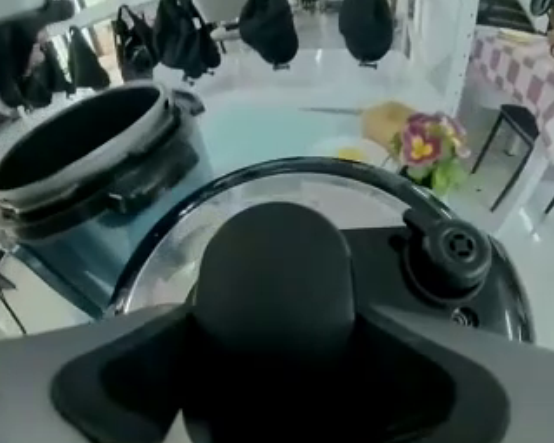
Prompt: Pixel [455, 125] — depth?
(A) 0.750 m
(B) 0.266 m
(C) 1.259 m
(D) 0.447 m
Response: B

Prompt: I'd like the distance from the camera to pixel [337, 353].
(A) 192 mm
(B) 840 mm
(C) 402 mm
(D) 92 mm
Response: D

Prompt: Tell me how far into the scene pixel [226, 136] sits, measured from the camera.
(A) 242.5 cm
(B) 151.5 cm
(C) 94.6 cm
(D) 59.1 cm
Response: D

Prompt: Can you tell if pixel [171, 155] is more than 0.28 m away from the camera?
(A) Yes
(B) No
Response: B

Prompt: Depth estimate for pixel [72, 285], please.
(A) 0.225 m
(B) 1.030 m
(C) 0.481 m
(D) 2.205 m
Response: A

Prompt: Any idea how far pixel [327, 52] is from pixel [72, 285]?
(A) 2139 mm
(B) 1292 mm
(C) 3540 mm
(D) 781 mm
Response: B

